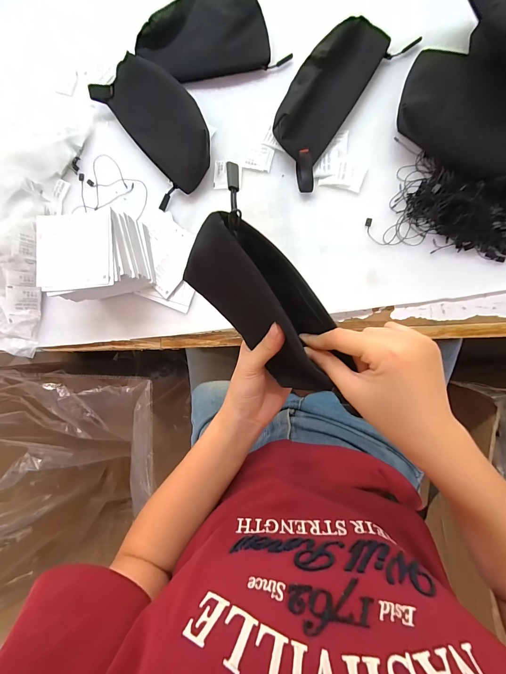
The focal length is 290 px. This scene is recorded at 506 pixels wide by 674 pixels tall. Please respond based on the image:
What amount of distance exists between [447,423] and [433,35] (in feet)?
1.617

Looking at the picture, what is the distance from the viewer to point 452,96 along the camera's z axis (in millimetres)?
337

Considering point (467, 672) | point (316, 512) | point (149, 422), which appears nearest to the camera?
point (467, 672)

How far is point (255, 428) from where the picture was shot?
12.07 inches

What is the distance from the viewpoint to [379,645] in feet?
0.593

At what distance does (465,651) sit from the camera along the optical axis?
0.178 m

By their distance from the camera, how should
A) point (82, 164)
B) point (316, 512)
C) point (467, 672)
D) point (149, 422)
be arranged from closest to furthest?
point (467, 672)
point (316, 512)
point (82, 164)
point (149, 422)

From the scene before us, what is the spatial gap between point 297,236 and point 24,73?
23.39 inches

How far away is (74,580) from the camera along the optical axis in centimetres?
23.4

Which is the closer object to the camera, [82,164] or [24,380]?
[82,164]

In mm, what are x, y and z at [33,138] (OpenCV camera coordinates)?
(-326, -294, 435)

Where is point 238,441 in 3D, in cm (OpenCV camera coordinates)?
(-1.5, 11.0, 30.8)

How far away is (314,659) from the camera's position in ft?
0.582

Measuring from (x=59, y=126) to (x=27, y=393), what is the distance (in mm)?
565

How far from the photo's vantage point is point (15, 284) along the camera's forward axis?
43.6 cm

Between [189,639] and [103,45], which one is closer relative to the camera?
[189,639]

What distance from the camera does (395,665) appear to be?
6.79 inches

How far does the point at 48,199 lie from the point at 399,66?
54.0 cm

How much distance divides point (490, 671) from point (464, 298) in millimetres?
345

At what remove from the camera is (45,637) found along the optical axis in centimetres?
19.8

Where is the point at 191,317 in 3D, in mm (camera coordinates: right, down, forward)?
(-90, -28, 426)

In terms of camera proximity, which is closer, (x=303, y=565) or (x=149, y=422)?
(x=303, y=565)

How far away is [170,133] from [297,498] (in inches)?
18.67
